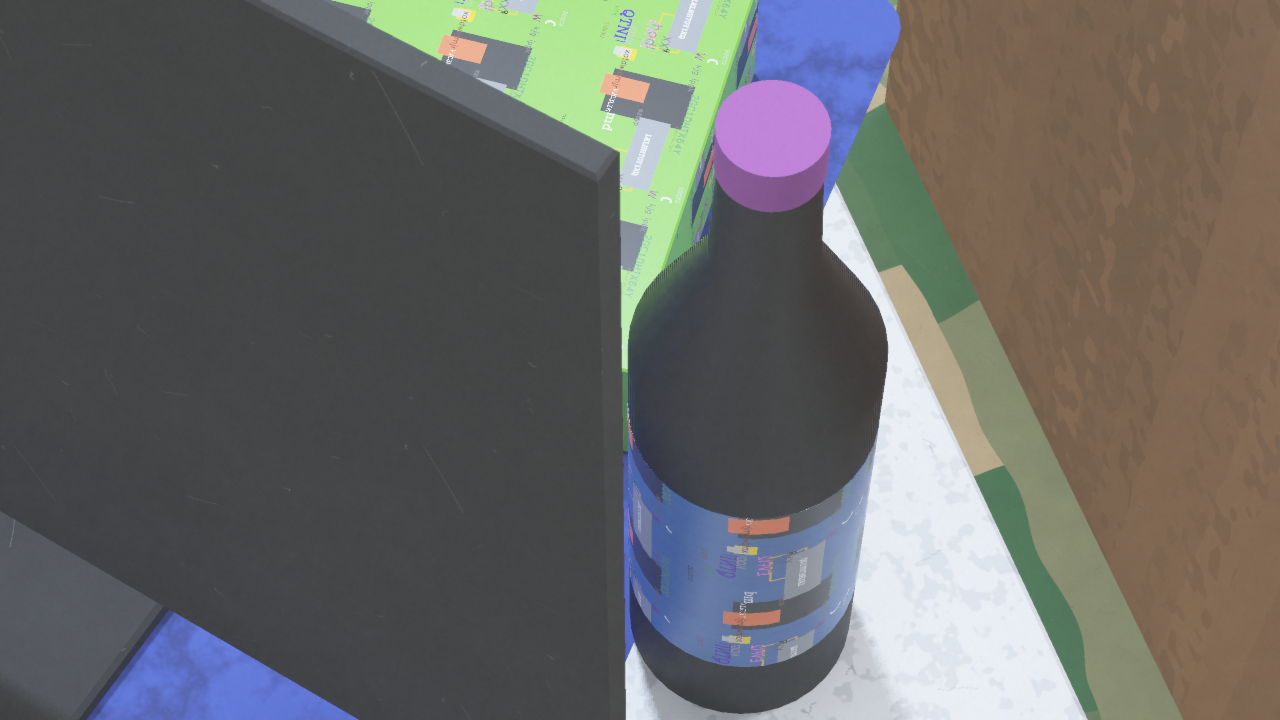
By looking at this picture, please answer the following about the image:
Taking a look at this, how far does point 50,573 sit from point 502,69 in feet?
0.781

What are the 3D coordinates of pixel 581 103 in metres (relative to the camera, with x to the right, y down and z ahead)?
(-0.021, -0.091, 1.073)

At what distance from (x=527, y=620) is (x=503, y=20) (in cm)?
37.0

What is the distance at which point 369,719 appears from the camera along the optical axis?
916 mm

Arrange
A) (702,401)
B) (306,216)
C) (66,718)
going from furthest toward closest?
(66,718) > (702,401) > (306,216)

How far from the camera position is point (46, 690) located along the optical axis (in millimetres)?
1018

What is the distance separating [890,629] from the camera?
1040 millimetres

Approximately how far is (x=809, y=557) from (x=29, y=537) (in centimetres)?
28.9

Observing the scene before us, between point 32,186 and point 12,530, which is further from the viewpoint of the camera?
point 12,530

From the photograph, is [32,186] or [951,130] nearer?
[32,186]

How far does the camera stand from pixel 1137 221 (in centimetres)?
149.7

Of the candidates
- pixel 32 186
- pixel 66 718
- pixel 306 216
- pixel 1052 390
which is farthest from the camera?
pixel 1052 390

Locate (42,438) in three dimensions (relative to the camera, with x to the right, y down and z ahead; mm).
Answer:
(-173, 23, 875)

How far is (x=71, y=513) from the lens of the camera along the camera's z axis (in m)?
0.917

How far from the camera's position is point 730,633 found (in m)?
0.967

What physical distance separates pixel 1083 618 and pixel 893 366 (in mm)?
649

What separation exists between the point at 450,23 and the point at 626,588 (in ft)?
0.704

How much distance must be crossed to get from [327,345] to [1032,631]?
0.407 m

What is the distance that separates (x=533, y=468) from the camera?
27.29 inches

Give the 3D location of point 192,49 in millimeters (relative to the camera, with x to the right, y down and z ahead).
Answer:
(-91, -63, 618)

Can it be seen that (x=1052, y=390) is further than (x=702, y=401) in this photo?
Yes

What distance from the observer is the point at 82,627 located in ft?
3.375

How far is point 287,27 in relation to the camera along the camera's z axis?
1.927ft
